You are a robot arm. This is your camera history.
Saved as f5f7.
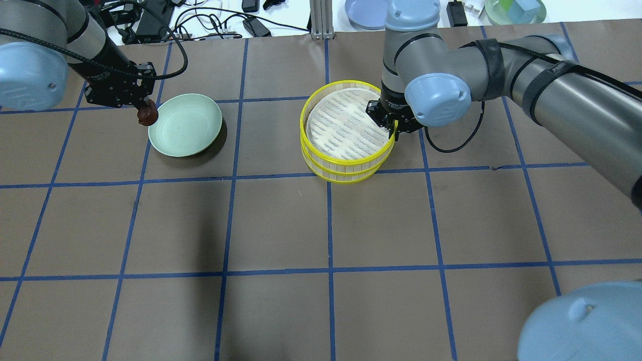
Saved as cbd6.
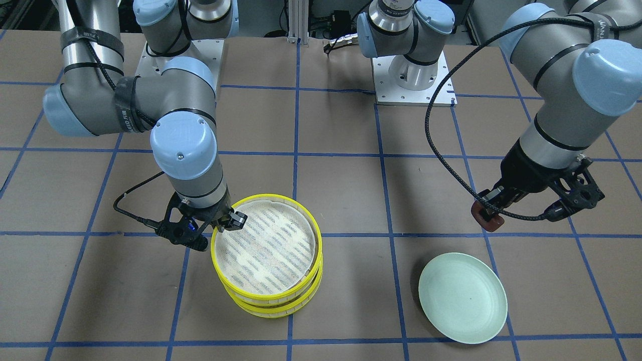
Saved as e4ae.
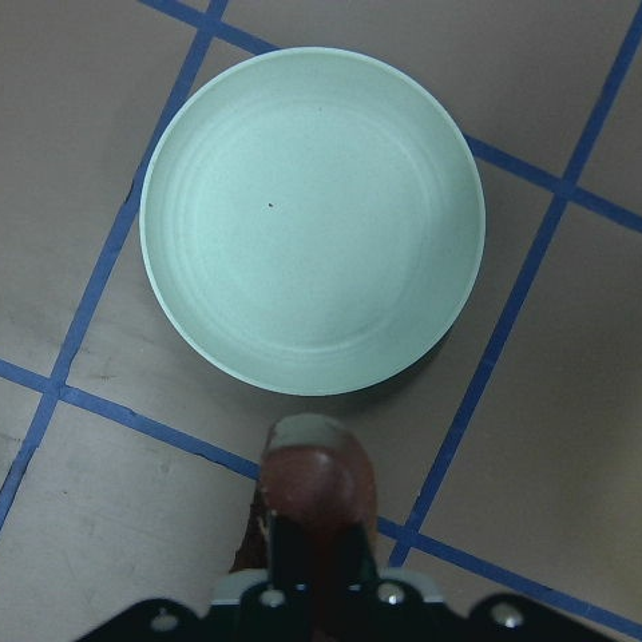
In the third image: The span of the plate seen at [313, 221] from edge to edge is 20.1 cm.
